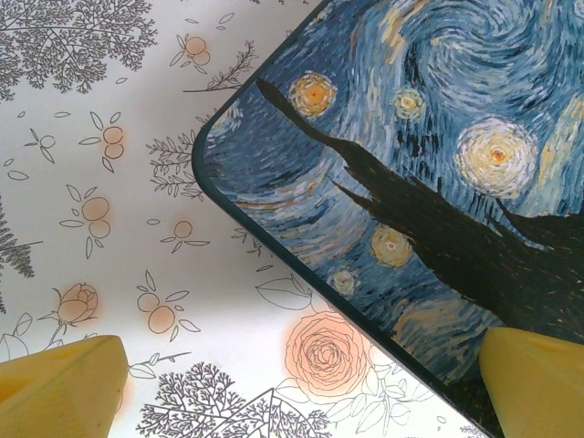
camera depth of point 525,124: 11 centimeters
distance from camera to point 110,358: 9 centimeters
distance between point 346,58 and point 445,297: 8 centimeters
